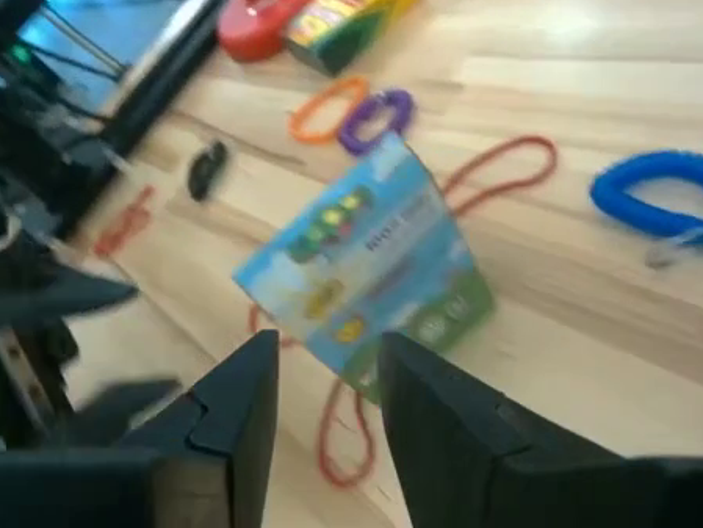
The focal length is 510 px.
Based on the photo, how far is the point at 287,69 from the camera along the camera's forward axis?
450mm

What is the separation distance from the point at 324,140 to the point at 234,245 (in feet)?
0.330

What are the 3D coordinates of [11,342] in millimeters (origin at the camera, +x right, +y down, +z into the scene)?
(-151, 35, 208)

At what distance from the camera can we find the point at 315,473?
0.787 ft

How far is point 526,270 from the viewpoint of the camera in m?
0.244

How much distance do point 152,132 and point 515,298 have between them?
1.429 ft

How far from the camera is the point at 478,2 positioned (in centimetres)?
36.5

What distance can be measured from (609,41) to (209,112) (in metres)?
0.341

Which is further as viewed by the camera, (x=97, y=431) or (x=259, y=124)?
(x=259, y=124)

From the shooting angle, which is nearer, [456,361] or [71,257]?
[456,361]

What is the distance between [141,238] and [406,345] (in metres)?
0.382

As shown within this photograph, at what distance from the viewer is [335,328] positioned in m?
0.180

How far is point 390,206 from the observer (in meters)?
0.169

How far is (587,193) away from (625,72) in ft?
0.247

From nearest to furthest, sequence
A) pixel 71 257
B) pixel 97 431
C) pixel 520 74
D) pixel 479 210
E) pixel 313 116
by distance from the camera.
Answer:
pixel 97 431, pixel 479 210, pixel 520 74, pixel 313 116, pixel 71 257

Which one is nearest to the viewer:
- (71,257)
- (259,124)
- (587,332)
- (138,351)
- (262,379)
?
(262,379)

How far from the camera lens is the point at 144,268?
0.398 meters

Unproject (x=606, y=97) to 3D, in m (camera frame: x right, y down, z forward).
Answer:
(0.128, -0.084, 0.273)

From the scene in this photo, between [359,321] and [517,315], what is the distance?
3.37 inches

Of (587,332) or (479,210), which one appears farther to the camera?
(479,210)

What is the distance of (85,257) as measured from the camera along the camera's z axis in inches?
17.98

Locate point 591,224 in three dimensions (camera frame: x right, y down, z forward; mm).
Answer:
(106, -18, 241)

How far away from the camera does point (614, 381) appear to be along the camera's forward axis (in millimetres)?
203
